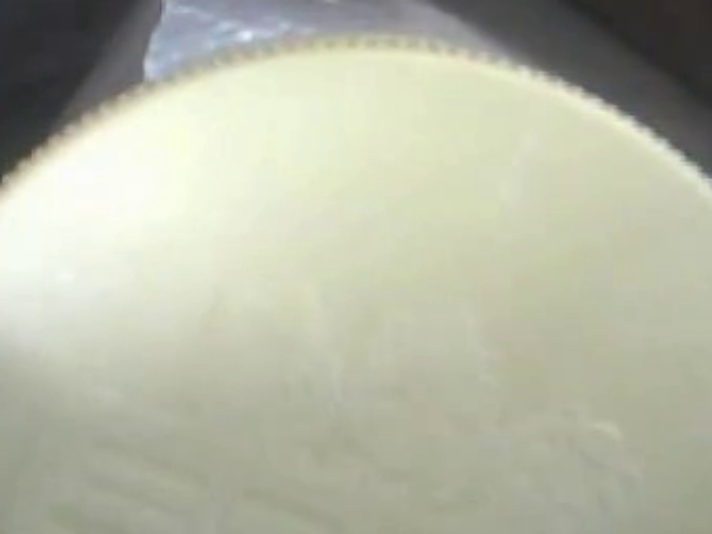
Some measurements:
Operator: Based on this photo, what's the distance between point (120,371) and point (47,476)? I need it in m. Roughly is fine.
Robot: 0.01m
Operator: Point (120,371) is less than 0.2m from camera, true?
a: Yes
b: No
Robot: a
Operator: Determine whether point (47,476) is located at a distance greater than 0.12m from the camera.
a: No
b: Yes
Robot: a
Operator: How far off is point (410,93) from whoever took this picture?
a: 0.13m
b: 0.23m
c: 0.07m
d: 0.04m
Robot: c
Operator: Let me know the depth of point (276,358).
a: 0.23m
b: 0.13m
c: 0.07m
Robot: c
